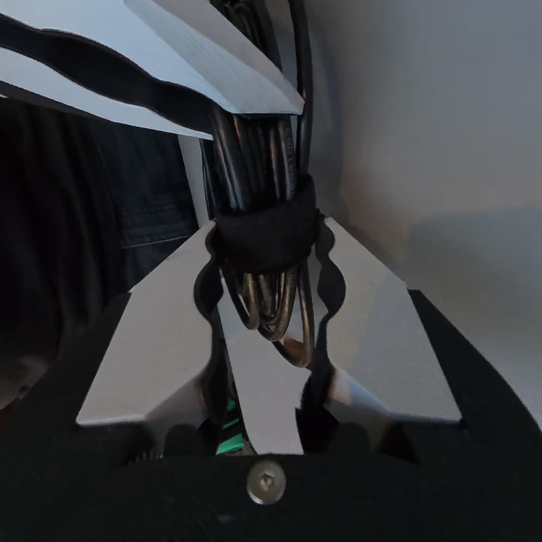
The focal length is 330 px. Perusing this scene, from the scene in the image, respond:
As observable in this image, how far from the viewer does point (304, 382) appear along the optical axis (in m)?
0.25

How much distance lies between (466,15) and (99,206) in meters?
0.34

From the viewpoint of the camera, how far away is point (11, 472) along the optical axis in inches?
2.26

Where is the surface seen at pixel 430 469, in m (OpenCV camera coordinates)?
(0.026, 0.032, 0.057)

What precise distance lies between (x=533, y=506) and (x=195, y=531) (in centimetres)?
5.1

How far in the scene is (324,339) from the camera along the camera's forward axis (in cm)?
7.9

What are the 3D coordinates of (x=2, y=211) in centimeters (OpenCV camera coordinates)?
(-23.8, -5.4, 29.1)

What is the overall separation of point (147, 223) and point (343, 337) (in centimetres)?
32.8

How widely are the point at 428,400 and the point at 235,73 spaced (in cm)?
9.8

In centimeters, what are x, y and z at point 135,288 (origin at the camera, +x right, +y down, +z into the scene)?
(-3.9, 0.4, 9.6)

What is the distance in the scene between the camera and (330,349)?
0.08 meters

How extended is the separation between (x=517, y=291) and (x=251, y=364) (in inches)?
10.85

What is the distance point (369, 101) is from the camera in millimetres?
137

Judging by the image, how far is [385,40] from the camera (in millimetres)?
123

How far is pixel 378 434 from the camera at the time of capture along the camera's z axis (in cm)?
6.7

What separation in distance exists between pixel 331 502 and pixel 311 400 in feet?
0.64

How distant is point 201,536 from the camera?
0.05m

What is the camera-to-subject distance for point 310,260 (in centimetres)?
20.4
